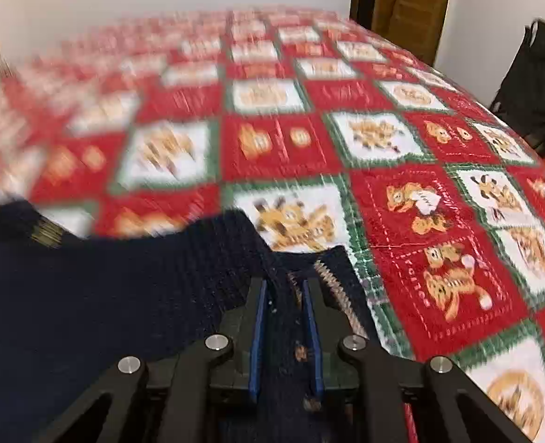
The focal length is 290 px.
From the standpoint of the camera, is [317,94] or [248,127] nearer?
[248,127]

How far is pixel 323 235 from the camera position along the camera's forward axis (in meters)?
0.169

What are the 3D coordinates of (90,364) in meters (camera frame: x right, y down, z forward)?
(-0.082, 0.065, 0.098)

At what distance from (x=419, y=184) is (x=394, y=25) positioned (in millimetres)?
2001

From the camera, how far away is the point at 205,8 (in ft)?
4.779

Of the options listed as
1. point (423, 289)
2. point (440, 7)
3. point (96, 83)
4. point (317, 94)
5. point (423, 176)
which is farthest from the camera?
point (440, 7)

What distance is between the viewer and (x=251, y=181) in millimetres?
200

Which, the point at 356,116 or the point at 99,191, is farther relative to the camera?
the point at 356,116

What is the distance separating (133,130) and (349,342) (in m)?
0.260

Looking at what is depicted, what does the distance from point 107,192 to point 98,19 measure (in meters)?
1.956

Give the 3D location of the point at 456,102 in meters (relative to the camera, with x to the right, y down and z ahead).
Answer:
(0.258, -0.166, 0.317)

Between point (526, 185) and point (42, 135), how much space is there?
1.778 ft

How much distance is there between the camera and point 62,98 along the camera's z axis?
0.320 metres

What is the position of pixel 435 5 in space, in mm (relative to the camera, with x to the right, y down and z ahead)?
(1070, -1419, 1255)

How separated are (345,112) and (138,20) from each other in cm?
105.2

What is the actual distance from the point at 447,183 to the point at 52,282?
11.06 inches

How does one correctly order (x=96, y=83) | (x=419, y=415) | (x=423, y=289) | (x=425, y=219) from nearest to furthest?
(x=419, y=415)
(x=423, y=289)
(x=425, y=219)
(x=96, y=83)

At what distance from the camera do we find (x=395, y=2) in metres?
1.402

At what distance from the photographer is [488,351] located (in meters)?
0.112

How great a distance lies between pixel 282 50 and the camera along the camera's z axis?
0.403m

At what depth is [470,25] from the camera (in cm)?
148.6

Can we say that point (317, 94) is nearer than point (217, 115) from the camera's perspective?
No

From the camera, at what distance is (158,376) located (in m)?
0.064
